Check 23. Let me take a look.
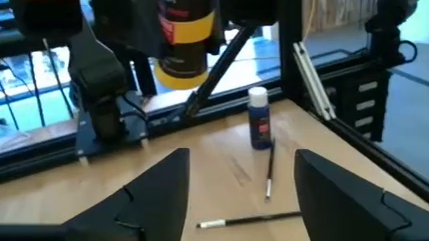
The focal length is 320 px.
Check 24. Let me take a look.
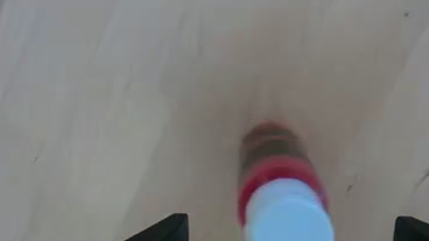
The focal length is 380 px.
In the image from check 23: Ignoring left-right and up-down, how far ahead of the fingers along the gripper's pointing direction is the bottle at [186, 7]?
5.2 centimeters
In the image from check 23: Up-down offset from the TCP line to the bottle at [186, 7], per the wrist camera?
up 4.8 centimeters
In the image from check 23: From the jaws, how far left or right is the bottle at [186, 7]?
left 2.1 centimeters
